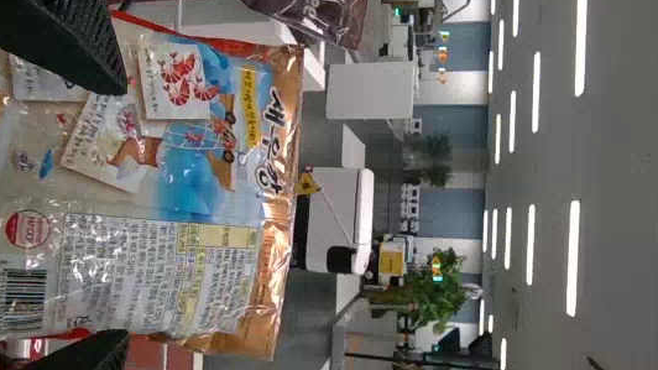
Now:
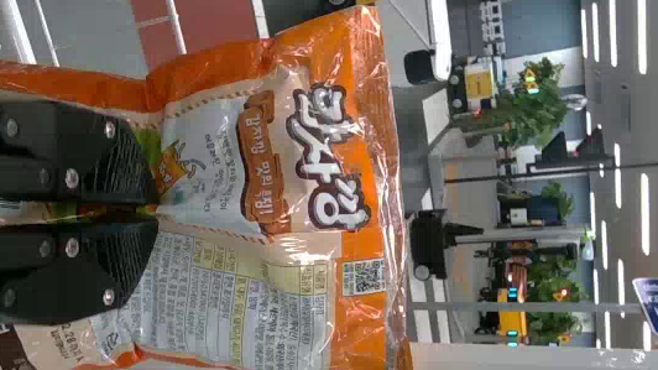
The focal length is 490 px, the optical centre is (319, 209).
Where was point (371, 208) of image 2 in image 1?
out of view
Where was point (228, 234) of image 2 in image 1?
out of view
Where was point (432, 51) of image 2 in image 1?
[354, 250]
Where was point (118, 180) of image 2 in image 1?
moved
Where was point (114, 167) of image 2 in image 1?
moved
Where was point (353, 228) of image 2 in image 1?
out of view
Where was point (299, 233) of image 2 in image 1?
out of view
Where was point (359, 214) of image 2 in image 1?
out of view
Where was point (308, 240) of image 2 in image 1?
out of view
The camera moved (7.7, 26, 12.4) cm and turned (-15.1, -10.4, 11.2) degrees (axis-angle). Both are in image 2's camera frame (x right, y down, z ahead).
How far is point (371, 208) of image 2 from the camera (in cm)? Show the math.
In image 1: out of view, so can't triangulate
Depth by eye ≈ 15.4 cm
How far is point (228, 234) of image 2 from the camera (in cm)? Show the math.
In image 1: out of view, so can't triangulate
Depth by eye ≈ 15.6 cm
